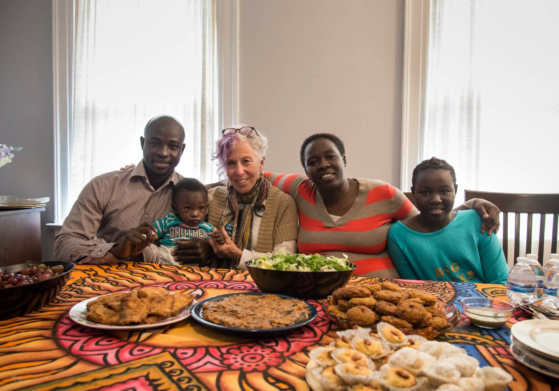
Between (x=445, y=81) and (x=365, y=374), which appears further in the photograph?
(x=445, y=81)

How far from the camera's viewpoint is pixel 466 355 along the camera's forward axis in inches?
25.6

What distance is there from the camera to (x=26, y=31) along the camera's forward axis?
381 cm

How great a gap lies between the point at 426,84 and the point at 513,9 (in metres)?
0.99

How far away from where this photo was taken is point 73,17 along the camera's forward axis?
3756mm

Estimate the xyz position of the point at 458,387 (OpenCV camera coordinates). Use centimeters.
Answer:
(29, 31, 57)

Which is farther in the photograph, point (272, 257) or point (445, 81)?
point (445, 81)

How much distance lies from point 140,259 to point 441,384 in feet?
6.26

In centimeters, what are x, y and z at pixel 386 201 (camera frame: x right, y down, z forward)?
(65, 3, 212)

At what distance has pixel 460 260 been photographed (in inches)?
73.2

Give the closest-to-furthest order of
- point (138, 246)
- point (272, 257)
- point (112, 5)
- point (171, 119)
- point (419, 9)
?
point (272, 257), point (138, 246), point (171, 119), point (419, 9), point (112, 5)

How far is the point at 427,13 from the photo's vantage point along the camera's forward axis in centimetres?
323

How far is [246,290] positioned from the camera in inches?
52.2

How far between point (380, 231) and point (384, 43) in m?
2.12

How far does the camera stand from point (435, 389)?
59cm

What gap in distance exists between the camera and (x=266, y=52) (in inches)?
139

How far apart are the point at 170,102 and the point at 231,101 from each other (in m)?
0.70

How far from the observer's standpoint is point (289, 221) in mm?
2129

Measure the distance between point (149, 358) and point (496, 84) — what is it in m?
3.63

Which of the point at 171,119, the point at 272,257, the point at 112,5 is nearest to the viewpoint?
the point at 272,257

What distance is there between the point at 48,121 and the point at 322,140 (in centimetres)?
335

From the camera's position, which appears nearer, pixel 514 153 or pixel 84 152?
pixel 514 153

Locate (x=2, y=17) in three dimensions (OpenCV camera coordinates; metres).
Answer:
(-3.04, -1.95, 3.84)
